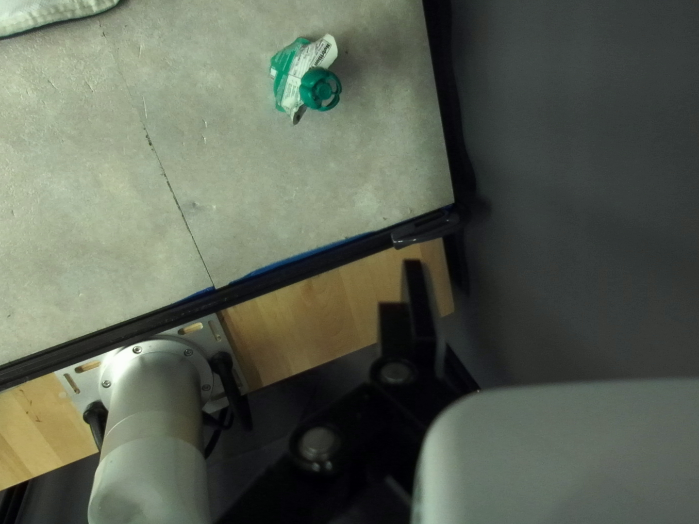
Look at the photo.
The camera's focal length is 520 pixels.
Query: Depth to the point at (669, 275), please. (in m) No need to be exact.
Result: 0.38 meters
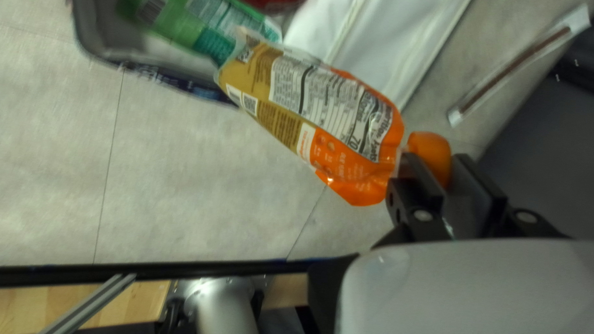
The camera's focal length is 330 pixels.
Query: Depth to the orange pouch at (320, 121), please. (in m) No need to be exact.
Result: 0.18 meters
